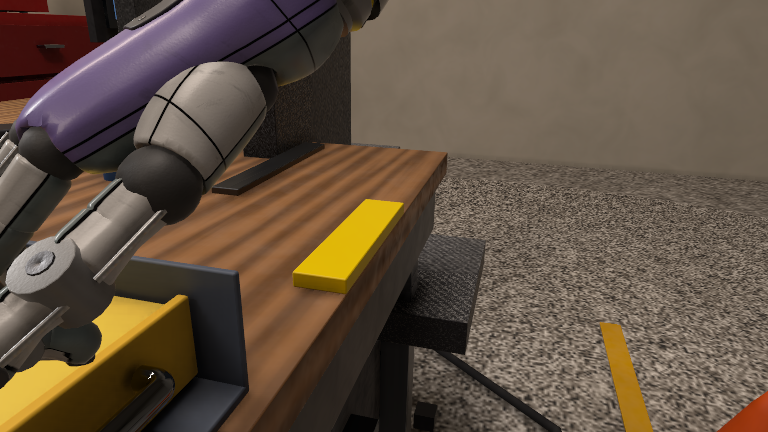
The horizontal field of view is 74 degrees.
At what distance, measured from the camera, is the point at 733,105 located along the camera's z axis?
4125 mm

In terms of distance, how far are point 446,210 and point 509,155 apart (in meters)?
1.612

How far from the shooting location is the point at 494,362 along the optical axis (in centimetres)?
183.3

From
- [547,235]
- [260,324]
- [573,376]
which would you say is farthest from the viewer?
[547,235]

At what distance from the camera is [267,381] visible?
390mm

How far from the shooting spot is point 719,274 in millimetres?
2549

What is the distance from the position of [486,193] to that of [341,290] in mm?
3368

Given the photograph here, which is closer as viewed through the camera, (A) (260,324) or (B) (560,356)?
(A) (260,324)

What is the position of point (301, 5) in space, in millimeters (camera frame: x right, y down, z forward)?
(-26, -67, 161)

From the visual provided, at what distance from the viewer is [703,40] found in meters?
4.035

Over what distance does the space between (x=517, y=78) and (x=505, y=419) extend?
11.656 feet

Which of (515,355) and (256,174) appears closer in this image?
(256,174)

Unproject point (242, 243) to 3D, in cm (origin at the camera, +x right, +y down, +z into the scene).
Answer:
(-17.9, 3.5, 64.1)

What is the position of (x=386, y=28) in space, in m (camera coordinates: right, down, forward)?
(0.023, -1.717, 4.648)

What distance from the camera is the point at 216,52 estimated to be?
0.492 feet

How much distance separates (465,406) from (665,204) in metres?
2.731

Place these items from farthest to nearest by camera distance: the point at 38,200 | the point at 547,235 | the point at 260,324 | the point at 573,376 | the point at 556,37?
the point at 556,37
the point at 547,235
the point at 573,376
the point at 260,324
the point at 38,200

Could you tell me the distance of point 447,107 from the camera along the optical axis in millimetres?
4734

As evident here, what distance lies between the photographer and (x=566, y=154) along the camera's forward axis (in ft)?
15.060

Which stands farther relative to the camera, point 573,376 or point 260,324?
point 573,376

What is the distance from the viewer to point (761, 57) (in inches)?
156.32

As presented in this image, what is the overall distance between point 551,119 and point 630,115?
25.32 inches

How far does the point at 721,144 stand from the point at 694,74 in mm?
636
